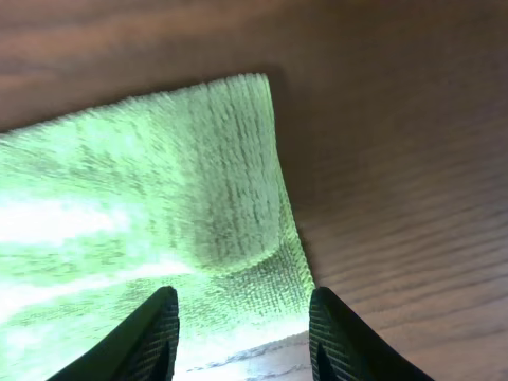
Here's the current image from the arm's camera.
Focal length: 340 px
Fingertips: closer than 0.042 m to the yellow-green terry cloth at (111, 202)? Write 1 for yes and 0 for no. 0
